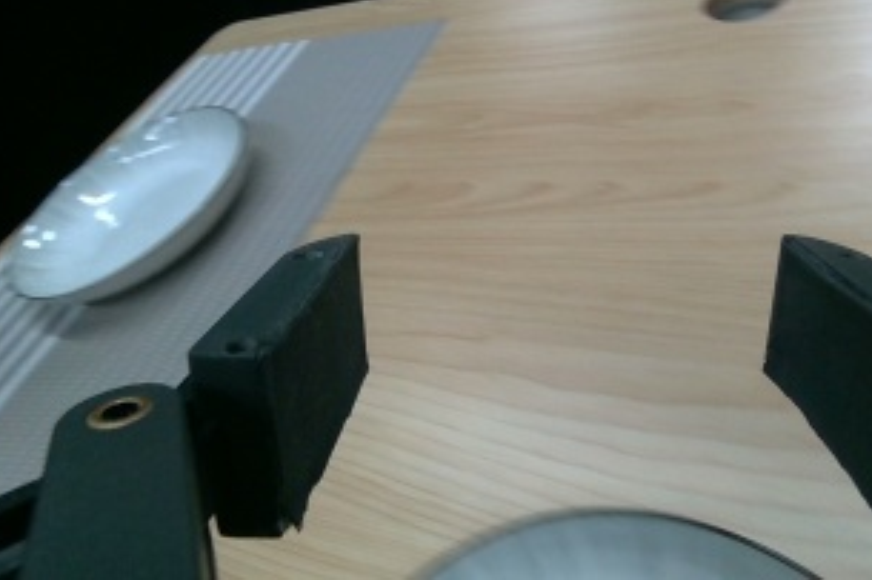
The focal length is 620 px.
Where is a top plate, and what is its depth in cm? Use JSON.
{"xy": [124, 215], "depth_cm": 46.8}
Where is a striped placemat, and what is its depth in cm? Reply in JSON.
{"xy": [15, 358], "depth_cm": 40.7}
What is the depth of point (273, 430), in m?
0.068
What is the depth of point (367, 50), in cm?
51.1
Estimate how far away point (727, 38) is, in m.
0.356
